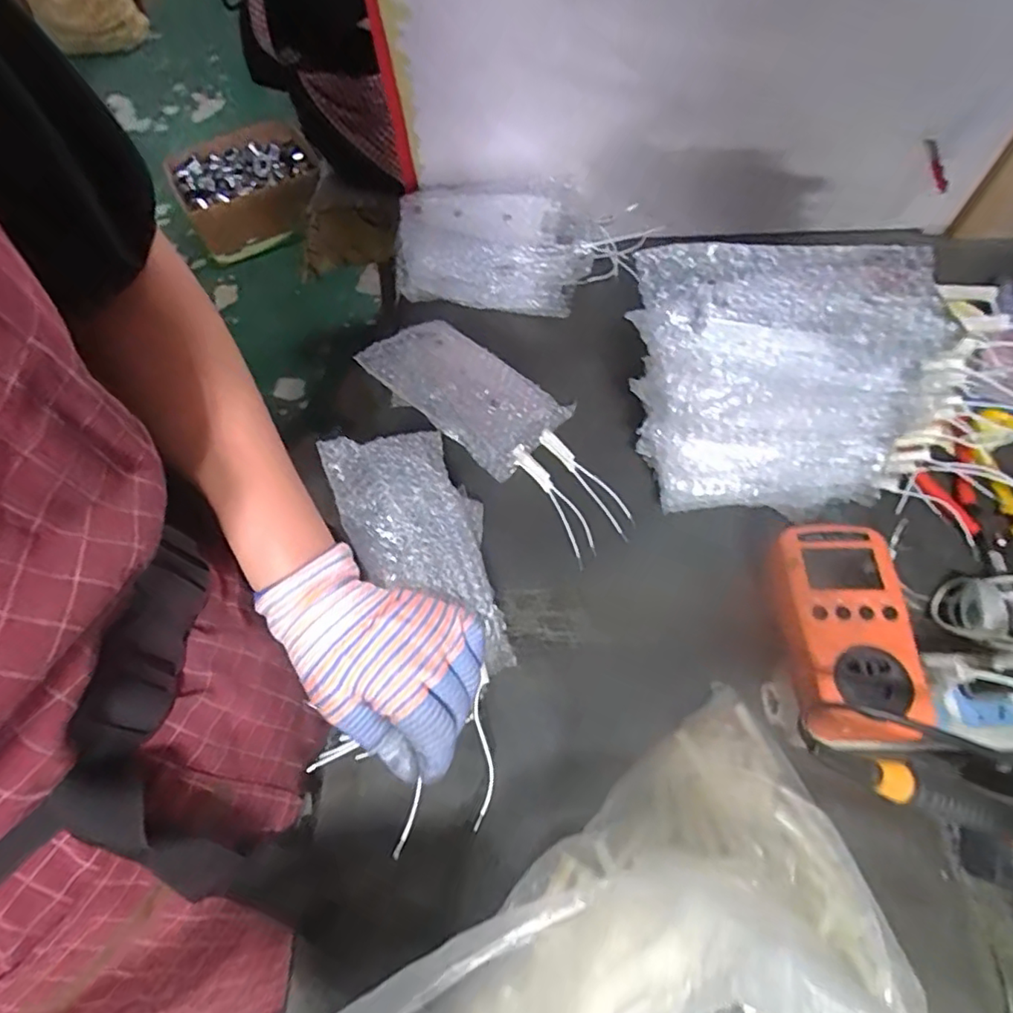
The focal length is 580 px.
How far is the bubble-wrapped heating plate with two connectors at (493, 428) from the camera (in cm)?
47.9
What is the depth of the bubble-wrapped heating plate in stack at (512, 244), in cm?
56.7
